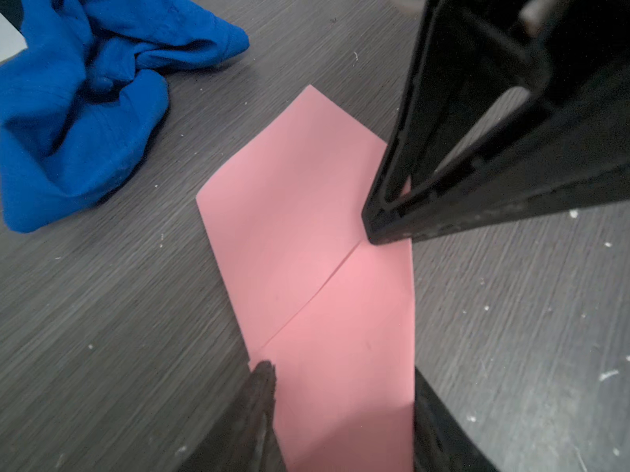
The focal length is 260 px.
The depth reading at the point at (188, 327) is 5.5 inches.
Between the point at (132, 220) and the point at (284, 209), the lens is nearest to the point at (284, 209).
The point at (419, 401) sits 2.9 inches from the camera.
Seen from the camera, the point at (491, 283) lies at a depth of 5.0 inches.
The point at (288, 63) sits 9.0 inches from the camera.
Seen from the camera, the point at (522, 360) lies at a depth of 4.4 inches.
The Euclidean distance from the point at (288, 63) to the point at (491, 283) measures 8.7 inches.
